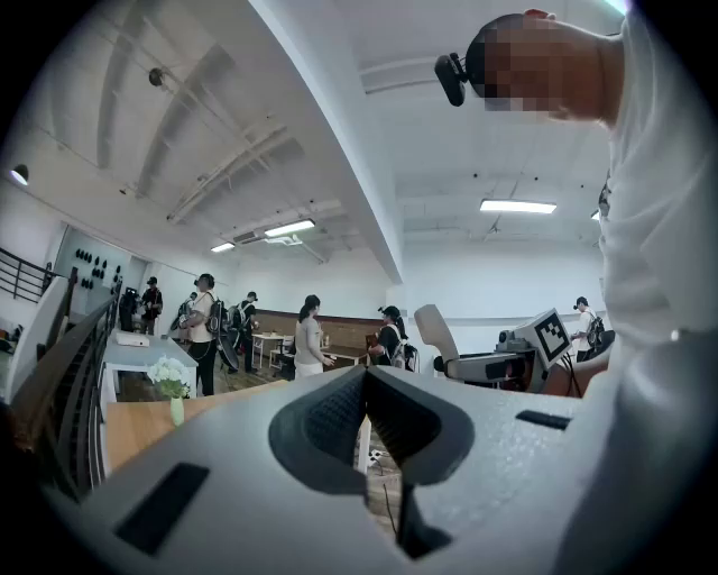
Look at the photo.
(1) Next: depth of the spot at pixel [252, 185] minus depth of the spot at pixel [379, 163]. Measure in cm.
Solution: approx. 96 cm
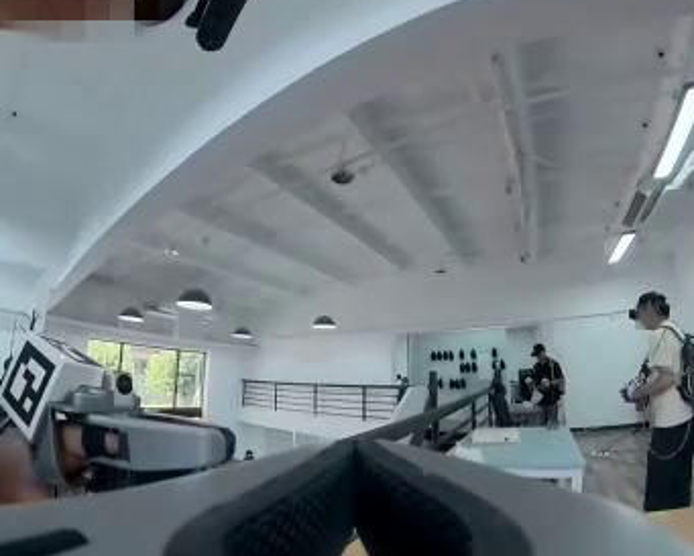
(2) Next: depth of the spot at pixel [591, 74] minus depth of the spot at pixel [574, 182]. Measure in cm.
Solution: approx. -139 cm
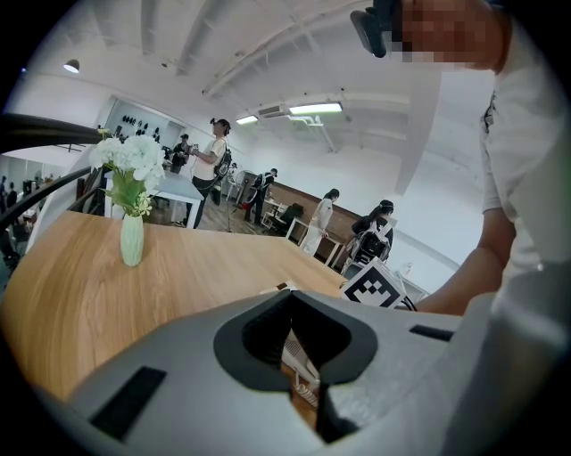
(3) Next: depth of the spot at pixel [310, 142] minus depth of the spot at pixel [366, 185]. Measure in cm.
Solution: approx. 89 cm
